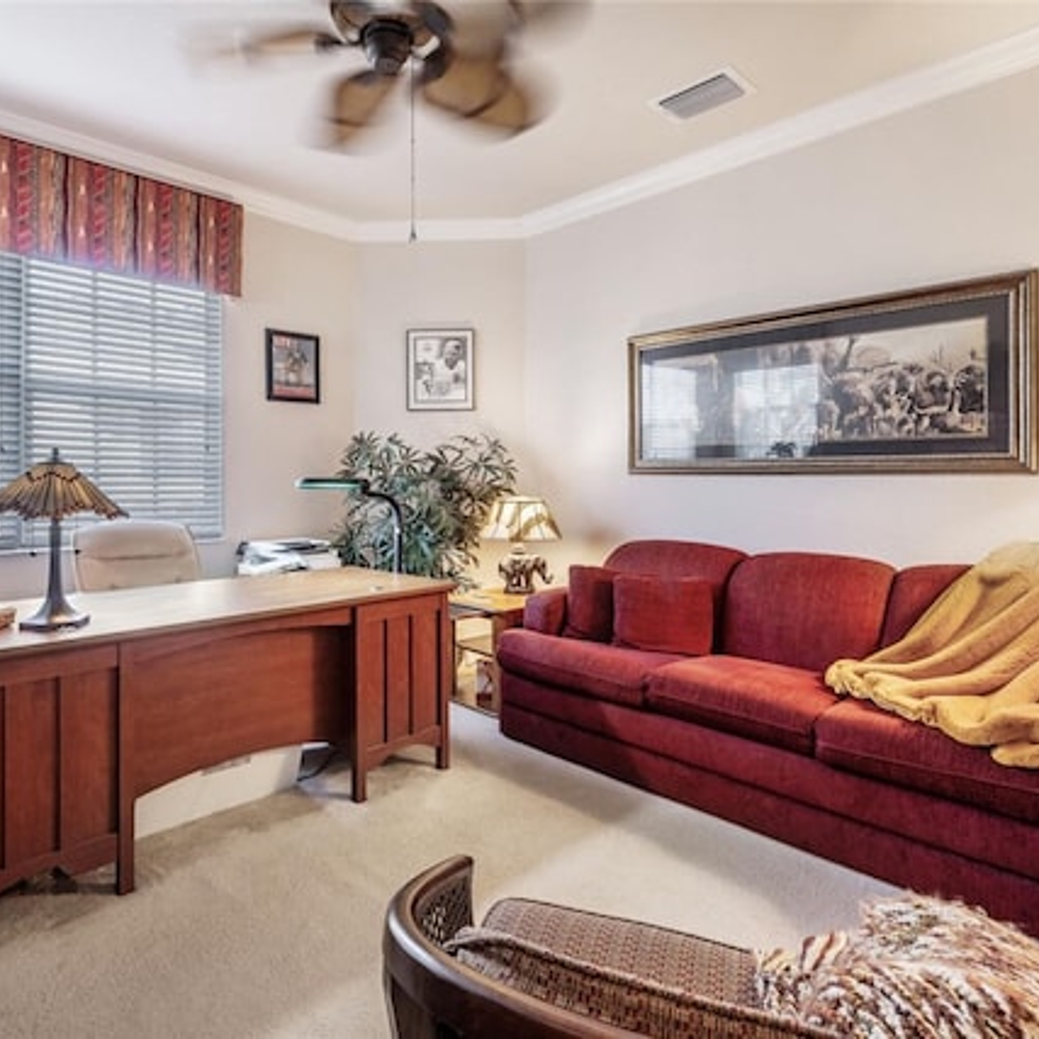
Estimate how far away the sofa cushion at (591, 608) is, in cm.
331.6
